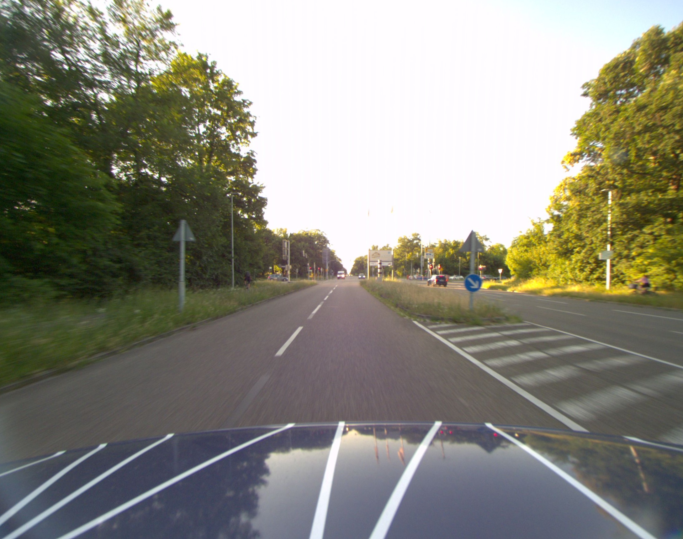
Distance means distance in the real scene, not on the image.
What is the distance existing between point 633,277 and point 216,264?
33670mm

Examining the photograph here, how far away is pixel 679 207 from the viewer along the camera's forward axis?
20934 millimetres

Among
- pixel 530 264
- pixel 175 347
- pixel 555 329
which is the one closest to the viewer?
pixel 175 347

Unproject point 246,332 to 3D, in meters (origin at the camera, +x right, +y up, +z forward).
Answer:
(-2.89, -1.91, 8.57)

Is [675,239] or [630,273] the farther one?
[630,273]

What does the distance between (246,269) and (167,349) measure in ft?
76.5

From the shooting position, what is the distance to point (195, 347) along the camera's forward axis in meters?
6.81

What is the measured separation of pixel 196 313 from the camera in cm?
970

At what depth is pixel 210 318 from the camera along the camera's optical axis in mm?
10426

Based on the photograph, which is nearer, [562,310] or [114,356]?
[114,356]

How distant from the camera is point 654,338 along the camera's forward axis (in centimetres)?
757

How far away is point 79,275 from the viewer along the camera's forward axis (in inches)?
424

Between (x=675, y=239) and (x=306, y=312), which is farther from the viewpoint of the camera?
(x=675, y=239)

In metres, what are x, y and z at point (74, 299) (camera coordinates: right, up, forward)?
(-10.29, -1.19, 10.98)

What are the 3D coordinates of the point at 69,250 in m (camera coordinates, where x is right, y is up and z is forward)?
(-9.13, 0.63, 9.60)

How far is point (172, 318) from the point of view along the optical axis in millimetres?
8911

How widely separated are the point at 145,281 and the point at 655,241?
1321 inches

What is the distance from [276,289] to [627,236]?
92.9 ft

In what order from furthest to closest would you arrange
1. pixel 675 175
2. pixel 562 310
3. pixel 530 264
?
pixel 530 264, pixel 675 175, pixel 562 310

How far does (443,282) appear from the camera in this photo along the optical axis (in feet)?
115

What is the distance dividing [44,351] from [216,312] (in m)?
6.43

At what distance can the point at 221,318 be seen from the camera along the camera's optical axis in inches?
435

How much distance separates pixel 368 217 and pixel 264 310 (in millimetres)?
27413
